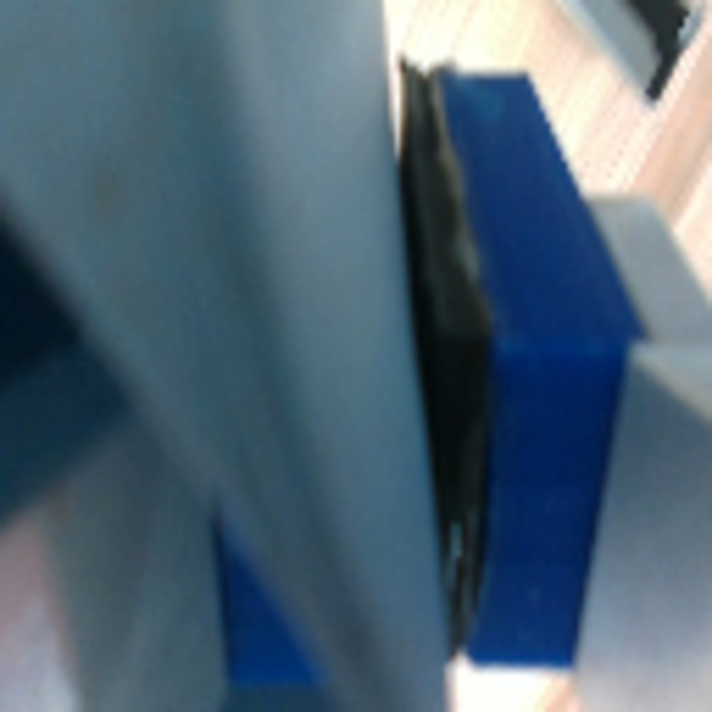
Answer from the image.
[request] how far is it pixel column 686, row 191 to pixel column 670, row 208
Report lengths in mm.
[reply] 10 millimetres
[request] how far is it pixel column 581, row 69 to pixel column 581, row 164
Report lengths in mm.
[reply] 35 millimetres
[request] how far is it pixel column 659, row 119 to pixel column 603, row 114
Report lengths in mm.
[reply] 29 millimetres
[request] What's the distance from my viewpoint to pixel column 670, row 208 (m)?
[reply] 0.362 metres
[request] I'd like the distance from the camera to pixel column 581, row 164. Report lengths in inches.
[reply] 13.7 inches
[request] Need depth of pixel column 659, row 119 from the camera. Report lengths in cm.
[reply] 34.5 centimetres
